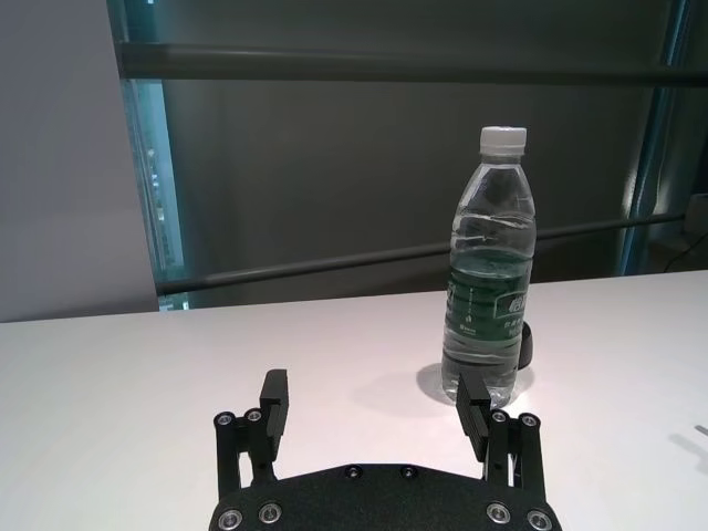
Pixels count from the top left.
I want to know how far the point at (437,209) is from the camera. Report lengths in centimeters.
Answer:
108.2 centimeters
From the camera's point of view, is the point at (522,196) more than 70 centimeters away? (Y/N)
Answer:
N
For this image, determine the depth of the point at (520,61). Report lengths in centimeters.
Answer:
81.3 centimeters
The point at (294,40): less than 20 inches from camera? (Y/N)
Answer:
N
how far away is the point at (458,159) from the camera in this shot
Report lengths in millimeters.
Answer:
1050 millimeters
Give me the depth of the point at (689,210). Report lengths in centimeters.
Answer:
107.0 centimeters
